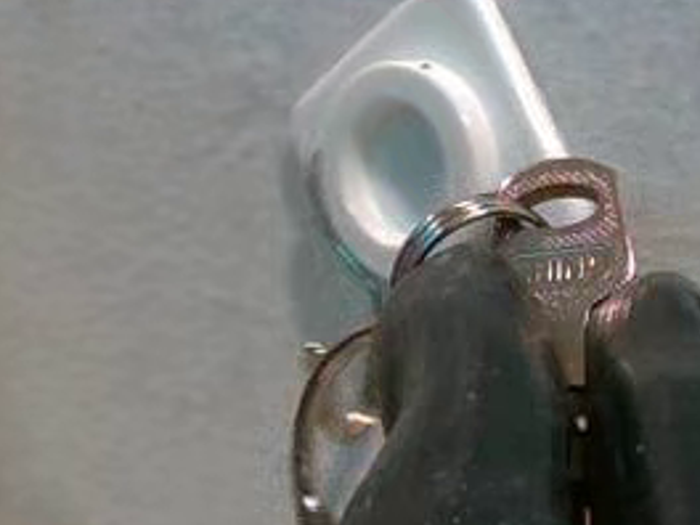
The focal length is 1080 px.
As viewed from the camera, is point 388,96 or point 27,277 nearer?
point 388,96

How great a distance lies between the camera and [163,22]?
20.0 cm

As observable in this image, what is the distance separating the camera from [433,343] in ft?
0.286

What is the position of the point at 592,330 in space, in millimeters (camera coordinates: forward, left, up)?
(108, -25, -7)

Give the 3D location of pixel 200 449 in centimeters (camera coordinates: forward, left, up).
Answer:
(20.7, 2.8, -3.5)

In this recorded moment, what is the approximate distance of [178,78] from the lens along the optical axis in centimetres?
19.8

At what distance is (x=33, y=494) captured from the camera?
0.834 feet

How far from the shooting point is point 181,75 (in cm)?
19.7

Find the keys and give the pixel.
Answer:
(552, 234)

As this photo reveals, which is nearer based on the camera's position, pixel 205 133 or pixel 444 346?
pixel 444 346

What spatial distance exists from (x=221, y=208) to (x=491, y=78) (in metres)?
0.067

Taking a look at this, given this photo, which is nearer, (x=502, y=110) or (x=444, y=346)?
(x=444, y=346)

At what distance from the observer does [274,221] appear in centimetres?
18.4

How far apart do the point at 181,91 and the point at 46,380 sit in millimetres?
80

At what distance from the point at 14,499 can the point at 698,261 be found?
18.6cm

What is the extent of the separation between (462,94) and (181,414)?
3.74 inches

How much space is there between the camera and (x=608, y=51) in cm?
13.4

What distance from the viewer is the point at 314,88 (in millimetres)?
168
